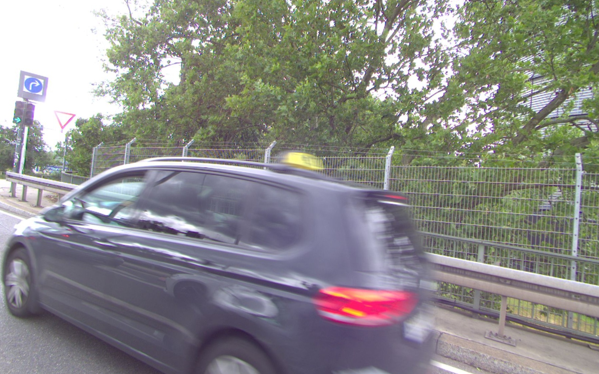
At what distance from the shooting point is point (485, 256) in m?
4.73

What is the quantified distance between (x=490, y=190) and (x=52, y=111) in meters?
16.3

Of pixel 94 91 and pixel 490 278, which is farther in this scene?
pixel 94 91

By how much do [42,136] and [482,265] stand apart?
52.7m

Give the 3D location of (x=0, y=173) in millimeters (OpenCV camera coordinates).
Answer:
(-32314, -1425, 38447)

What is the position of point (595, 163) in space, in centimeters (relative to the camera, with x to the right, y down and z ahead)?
(464, -35, 542)

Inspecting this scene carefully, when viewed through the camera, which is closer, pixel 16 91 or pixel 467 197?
pixel 467 197

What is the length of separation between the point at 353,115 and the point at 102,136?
1251 centimetres

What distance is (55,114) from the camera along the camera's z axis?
14.7 meters

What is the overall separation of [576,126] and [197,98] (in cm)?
1048

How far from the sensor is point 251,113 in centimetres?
920

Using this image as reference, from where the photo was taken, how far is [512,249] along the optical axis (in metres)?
4.49

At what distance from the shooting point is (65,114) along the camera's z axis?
48.8 ft

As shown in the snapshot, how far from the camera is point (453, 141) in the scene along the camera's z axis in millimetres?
6884

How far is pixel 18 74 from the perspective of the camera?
13538 millimetres

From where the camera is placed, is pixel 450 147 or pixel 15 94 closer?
pixel 450 147

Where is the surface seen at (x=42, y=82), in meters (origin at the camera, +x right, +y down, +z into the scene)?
(-10.21, -4.02, 14.19)

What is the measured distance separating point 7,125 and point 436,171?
173 ft

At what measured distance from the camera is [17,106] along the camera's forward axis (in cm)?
1368

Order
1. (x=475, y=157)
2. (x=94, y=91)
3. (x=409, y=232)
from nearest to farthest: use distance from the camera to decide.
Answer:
(x=409, y=232)
(x=475, y=157)
(x=94, y=91)

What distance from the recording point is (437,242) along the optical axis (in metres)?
1.87

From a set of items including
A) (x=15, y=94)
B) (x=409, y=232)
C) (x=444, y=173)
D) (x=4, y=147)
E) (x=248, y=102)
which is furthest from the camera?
(x=4, y=147)

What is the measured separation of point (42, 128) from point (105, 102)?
31.0 metres
